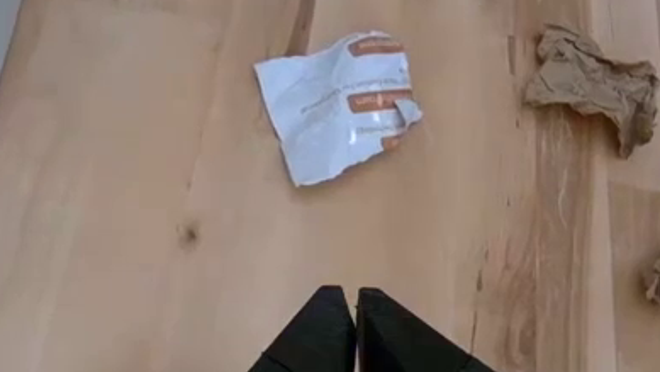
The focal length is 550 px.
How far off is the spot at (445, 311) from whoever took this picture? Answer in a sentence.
It's 26 cm away.

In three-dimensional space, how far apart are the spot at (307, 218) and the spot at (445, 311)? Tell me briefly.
roughly 8 cm

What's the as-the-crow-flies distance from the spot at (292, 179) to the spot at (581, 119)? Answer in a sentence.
The distance is about 18 cm.

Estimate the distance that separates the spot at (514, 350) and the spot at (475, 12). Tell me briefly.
Roughly 20 cm in a straight line.

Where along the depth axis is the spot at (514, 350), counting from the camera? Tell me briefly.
Approximately 26 cm.

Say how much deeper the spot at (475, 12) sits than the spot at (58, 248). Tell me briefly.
Approximately 11 cm.

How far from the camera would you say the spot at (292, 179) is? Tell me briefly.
Approximately 27 cm.

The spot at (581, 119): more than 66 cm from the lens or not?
No

